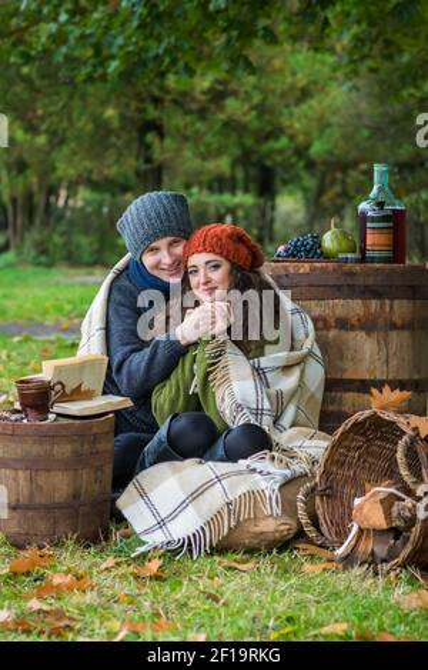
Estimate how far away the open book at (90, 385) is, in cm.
853.6
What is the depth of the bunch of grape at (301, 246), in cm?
1010.7
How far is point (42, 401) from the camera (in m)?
8.19
